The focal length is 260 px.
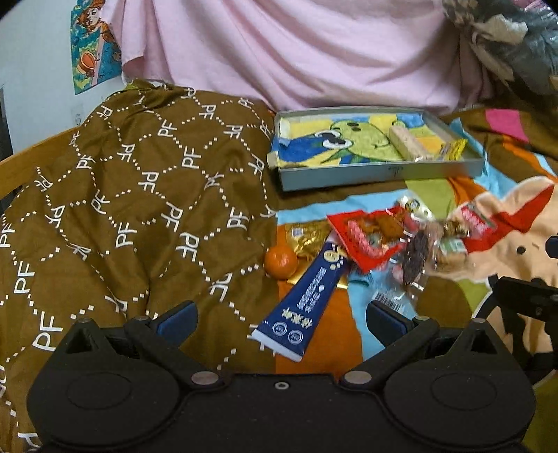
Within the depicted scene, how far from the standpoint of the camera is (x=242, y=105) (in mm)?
397

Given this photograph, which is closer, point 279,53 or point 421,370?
point 421,370

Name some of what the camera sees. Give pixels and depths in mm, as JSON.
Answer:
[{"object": "brown cloth", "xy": [122, 195], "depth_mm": 288}, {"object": "cartoon blanket", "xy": [506, 223], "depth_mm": 276}, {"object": "draped pink sheet", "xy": [296, 52], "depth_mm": 465}]

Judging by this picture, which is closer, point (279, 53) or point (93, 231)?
point (93, 231)

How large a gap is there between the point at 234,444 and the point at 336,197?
35.4 centimetres

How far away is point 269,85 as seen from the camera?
19.28 inches

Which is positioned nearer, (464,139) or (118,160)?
(118,160)

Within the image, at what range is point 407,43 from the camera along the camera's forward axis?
1.450ft

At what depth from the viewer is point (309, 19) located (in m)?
0.43

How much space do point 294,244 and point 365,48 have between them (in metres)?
0.50

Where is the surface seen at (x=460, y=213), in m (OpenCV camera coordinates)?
(0.259, -0.040, 0.314)

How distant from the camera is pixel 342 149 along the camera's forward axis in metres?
0.43

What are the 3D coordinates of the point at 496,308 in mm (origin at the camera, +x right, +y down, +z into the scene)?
(219, 69, 192)

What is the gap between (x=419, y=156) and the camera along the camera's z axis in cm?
34.6

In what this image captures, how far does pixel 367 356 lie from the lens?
19.2 centimetres

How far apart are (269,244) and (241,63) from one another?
16.40 inches

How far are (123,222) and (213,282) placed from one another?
0.419ft

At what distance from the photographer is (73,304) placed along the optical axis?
0.15 metres
